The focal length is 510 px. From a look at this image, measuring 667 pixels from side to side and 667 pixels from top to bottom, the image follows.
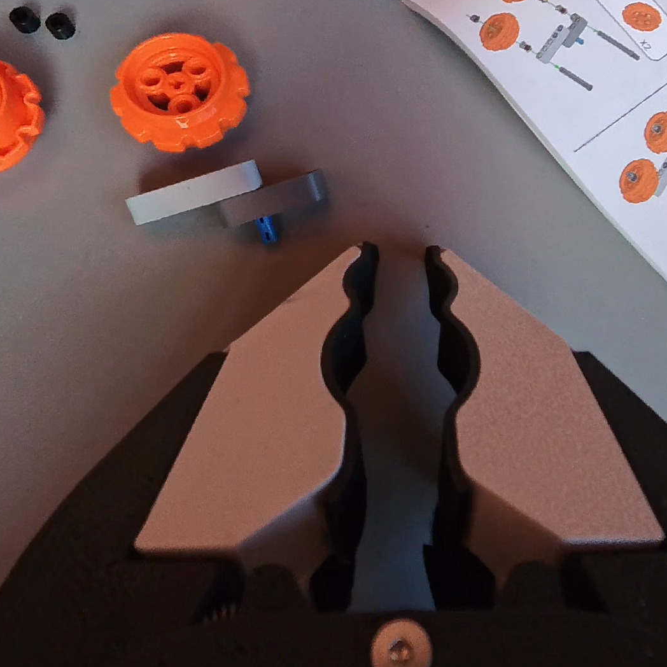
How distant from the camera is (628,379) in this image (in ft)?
0.454

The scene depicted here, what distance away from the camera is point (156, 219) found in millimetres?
154

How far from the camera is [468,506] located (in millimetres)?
71

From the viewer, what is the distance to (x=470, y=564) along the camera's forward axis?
0.434 ft

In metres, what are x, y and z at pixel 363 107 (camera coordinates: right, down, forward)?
(0.012, -0.075, 0.165)

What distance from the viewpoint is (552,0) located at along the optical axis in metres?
0.161

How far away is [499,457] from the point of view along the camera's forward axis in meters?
0.073

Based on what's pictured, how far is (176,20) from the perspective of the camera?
0.178m

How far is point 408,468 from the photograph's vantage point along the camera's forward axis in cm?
14.0

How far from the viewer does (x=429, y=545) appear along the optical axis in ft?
0.443

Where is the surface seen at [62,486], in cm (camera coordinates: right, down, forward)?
(-6.6, 3.8, 14.7)

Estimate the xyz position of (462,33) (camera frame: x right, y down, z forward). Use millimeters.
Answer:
(45, -101, 160)

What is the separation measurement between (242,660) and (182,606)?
1.2cm
